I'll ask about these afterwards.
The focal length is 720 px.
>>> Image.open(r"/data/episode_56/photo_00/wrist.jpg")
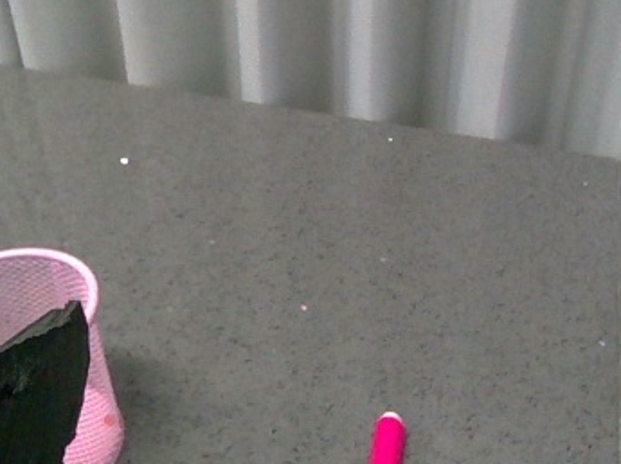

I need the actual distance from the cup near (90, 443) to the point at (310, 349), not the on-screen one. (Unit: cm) Around 14.1 cm.
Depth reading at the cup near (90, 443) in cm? The depth is 36.1 cm.
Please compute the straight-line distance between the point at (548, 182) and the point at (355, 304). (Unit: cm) Somewhere around 22.8 cm.
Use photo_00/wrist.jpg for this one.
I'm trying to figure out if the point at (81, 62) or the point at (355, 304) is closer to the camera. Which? That would be the point at (355, 304).
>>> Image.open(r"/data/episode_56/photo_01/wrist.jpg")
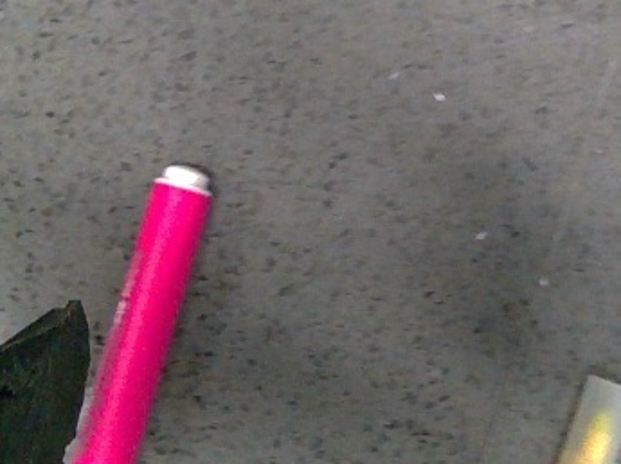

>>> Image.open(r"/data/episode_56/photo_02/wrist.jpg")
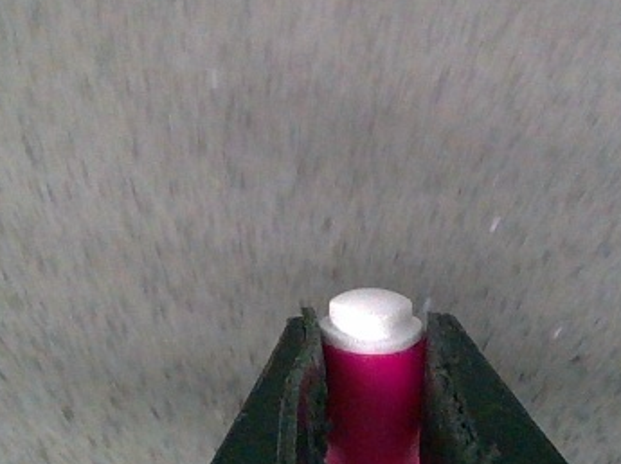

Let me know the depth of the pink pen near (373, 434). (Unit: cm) About 9.4 cm from the camera.
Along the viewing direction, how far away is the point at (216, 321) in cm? 23.4 cm.
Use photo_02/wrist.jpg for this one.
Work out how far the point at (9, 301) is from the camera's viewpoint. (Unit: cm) That's 22.8 cm.
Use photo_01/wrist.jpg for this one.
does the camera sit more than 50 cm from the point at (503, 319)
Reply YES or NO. NO.
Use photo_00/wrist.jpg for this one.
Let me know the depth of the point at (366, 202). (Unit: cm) That's 57.6 cm.
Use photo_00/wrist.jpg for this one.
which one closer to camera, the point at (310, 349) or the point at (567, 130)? The point at (310, 349) is closer.
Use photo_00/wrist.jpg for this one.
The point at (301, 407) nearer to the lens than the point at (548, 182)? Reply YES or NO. YES.
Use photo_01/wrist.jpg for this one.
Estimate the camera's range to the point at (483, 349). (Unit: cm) I'd estimate 22.1 cm.
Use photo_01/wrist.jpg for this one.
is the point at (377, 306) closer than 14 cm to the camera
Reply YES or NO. NO.
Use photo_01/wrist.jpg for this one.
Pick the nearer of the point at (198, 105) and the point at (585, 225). Looks like the point at (198, 105).
